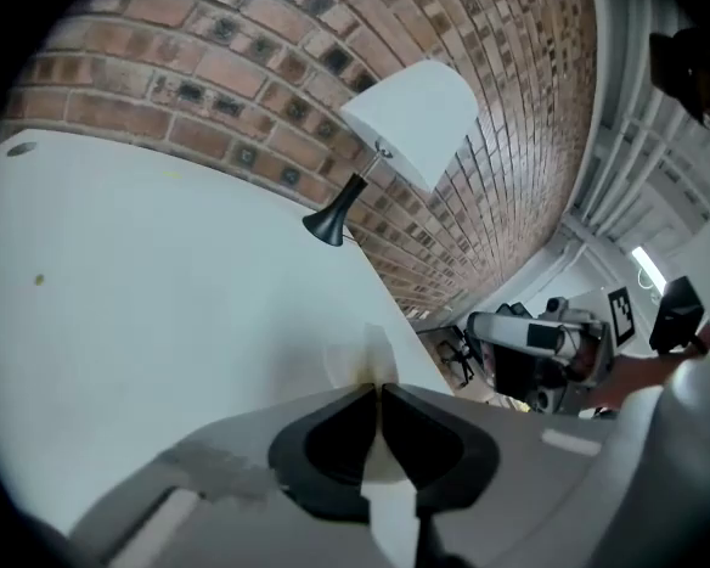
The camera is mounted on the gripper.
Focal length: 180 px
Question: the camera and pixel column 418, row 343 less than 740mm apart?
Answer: Yes.

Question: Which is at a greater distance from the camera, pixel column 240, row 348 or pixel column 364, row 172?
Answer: Pixel column 364, row 172, it's more distant.

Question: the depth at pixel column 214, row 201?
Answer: Estimated at 226mm.

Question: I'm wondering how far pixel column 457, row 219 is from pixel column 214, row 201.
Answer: 833mm or so.

